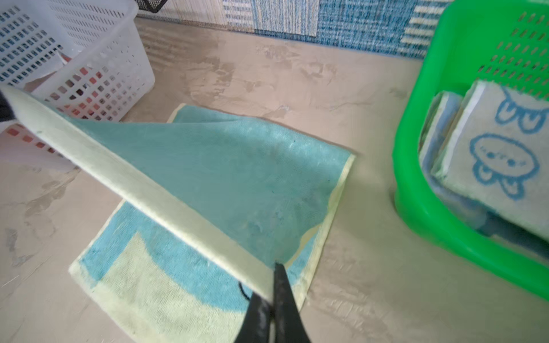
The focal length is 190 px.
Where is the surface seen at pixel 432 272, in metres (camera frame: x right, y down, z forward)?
(0.150, 0.091, 0.180)

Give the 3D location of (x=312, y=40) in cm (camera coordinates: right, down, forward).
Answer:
(7.8, -23.1, 37.2)

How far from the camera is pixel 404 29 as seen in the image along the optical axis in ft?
0.991

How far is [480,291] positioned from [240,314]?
0.218m

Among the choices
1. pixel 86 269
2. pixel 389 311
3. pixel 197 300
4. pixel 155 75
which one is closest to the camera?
pixel 389 311

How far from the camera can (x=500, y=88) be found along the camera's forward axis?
197mm

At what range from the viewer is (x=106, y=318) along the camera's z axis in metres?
0.200

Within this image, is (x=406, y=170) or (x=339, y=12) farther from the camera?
(x=339, y=12)

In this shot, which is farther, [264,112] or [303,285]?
[264,112]

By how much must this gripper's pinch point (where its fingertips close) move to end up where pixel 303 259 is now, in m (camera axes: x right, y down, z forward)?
(0.034, 0.037, 0.105)

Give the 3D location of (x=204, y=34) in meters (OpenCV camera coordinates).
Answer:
(-0.139, -0.261, 0.400)

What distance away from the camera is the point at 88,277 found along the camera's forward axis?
220mm

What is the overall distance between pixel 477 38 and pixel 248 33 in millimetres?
365

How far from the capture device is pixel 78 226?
250 millimetres

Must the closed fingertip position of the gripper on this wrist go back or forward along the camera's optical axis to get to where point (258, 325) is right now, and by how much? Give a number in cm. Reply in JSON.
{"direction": "back", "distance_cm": 3.3}

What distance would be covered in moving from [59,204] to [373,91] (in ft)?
1.530

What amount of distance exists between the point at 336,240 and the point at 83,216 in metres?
0.322

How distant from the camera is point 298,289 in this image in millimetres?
189

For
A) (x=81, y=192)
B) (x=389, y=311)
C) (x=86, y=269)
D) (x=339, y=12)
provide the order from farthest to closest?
(x=339, y=12) → (x=81, y=192) → (x=86, y=269) → (x=389, y=311)

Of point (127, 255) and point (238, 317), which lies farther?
point (127, 255)

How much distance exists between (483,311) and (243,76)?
0.385 meters

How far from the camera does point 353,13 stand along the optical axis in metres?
0.314

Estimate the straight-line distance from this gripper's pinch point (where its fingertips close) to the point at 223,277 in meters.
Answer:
0.130

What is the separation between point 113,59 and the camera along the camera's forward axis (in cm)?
26.1

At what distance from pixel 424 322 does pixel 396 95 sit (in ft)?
0.814

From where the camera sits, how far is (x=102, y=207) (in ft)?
0.843

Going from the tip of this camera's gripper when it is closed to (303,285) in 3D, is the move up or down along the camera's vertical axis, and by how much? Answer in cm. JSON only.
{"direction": "down", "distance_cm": 5.7}
